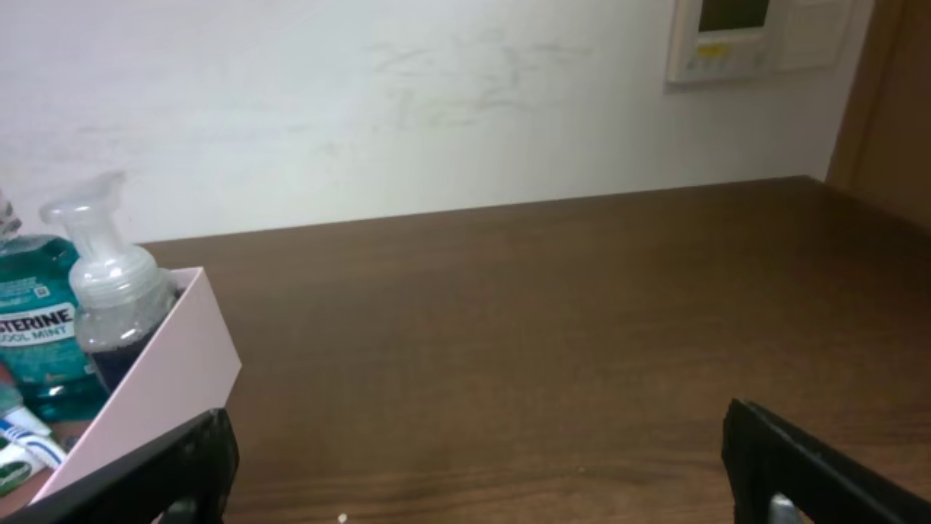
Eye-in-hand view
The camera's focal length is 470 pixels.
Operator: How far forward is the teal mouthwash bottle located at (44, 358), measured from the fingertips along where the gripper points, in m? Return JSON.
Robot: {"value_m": 0.18}
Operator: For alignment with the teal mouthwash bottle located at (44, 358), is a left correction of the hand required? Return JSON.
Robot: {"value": true}
